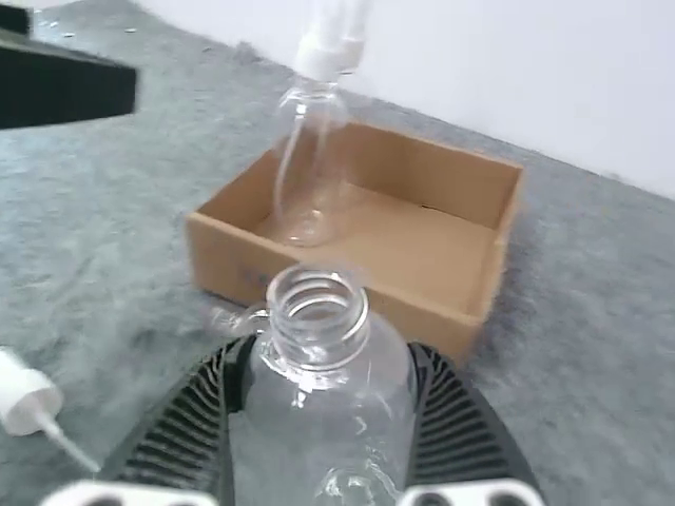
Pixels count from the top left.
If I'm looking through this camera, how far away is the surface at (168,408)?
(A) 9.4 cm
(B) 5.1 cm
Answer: (A) 9.4 cm
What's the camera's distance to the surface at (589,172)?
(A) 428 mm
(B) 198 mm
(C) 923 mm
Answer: (A) 428 mm
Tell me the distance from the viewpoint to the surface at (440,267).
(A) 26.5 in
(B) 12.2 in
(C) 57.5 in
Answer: (B) 12.2 in
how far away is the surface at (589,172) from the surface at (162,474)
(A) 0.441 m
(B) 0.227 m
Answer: (A) 0.441 m
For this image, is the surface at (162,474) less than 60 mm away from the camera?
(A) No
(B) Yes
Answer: (A) No
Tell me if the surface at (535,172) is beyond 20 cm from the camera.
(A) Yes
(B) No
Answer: (A) Yes
